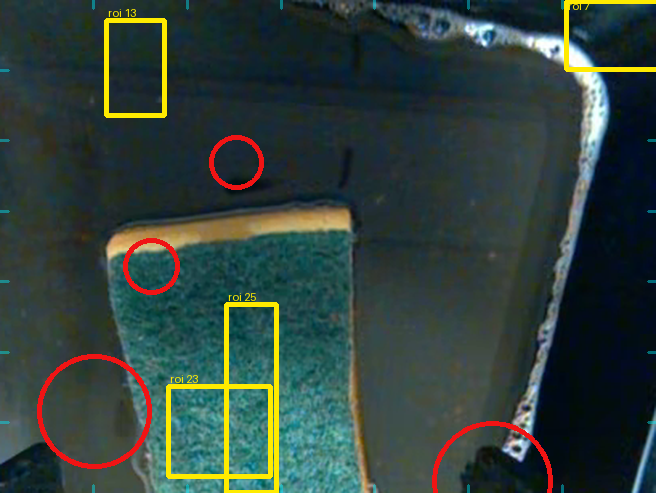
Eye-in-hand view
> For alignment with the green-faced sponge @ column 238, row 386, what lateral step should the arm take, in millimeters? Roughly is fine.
Left: 5 millimeters
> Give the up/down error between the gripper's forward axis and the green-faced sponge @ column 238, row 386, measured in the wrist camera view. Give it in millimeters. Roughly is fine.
Up: 2 millimeters
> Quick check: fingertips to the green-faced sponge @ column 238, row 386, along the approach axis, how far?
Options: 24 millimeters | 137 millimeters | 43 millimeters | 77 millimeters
24 millimeters
